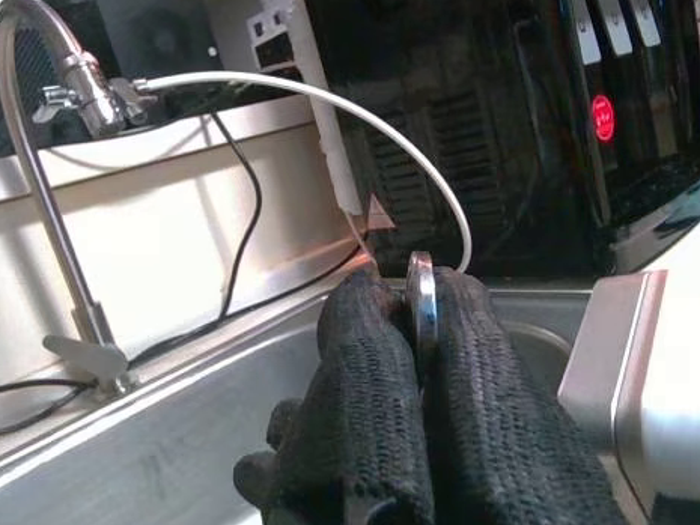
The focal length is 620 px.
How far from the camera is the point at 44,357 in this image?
1.975 feet

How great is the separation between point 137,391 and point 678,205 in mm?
536

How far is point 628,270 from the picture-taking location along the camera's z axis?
520 mm

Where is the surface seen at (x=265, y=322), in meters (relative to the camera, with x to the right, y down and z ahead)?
(-0.093, 0.066, 0.673)

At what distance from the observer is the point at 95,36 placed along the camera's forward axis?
68.2 cm

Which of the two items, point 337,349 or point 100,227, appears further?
point 100,227

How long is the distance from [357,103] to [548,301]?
0.292m

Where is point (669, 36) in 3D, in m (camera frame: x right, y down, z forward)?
(0.339, -0.240, 0.635)

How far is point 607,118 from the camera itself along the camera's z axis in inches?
22.96

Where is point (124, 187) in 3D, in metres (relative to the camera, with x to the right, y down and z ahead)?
(-0.241, -0.081, 0.648)

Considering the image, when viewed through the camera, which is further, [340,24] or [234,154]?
[234,154]

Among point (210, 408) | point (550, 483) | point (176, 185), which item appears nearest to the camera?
point (550, 483)

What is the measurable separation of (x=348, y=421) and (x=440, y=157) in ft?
1.831

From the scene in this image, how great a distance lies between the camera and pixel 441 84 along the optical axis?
57.0 centimetres

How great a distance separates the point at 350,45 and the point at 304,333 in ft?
1.003

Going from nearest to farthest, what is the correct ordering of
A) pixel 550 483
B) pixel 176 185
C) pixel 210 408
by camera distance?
pixel 550 483 → pixel 210 408 → pixel 176 185

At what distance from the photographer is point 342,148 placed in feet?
2.276

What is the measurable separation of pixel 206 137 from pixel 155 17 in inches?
6.50

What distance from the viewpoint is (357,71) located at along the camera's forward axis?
2.086 ft

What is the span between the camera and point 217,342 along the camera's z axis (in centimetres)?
66.2

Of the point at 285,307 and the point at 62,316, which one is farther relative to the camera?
the point at 285,307

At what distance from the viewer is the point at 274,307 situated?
0.727 metres

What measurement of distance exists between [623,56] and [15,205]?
1.988 feet
